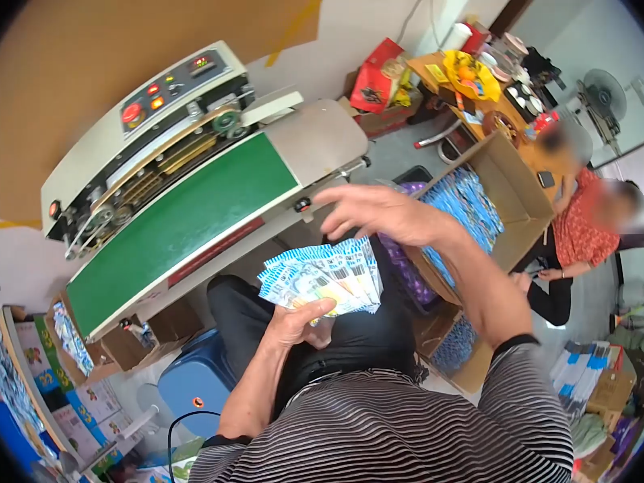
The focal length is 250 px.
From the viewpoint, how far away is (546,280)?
3.051 feet

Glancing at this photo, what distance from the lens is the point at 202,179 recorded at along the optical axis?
42.6cm

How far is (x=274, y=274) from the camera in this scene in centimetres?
31.3

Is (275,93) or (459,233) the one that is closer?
(459,233)

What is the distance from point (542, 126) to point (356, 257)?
2.997ft

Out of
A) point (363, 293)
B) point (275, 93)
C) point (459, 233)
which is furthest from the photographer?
point (275, 93)

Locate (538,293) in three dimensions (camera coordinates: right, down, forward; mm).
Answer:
(1209, 302, 957)

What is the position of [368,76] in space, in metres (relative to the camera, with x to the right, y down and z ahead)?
(0.188, -0.678, 0.839)

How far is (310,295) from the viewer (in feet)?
1.041

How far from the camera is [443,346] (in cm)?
82.6

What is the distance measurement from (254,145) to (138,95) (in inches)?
10.74

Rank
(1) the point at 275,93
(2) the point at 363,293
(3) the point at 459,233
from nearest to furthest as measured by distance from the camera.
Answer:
(3) the point at 459,233
(2) the point at 363,293
(1) the point at 275,93

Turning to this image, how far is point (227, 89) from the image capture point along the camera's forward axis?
356mm

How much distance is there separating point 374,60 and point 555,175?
3.036 ft

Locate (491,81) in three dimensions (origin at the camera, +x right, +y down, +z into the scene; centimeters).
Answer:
(64.8, -60.8, 62.5)

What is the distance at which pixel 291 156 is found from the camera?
16.59 inches

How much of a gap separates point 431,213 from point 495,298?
148 mm

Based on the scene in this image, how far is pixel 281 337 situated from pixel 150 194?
378 mm

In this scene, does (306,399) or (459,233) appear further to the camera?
(306,399)

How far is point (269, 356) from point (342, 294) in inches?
6.20

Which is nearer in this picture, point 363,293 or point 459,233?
point 459,233

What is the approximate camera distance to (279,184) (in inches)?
17.38

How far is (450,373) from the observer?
0.778 m
